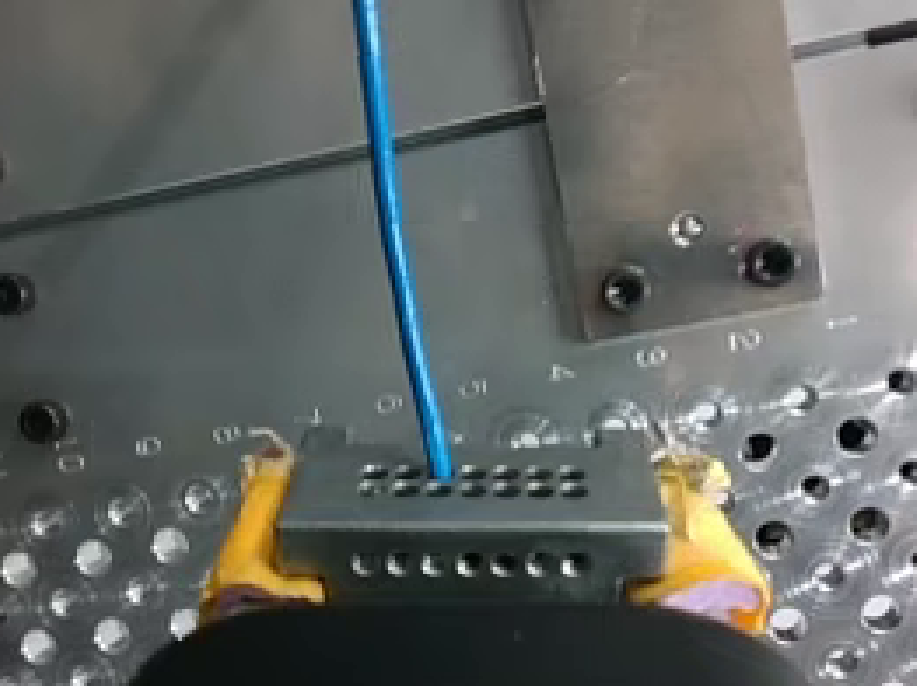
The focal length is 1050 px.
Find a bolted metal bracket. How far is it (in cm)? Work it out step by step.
Location: (666, 159)
Edge pixels: (551, 172), (801, 144)
Span in pixels = √((801 − 551)² + (172 − 144)²) = 252 px
True span ≈ 5.2 cm
Depth = focal length × true span / span in pixels = 1050 × 5.2 / 252 = 21.7 cm
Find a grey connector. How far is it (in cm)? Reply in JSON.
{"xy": [467, 516], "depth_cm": 11.3}
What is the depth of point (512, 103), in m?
0.23
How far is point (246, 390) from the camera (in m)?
0.25
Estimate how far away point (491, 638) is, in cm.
8.6
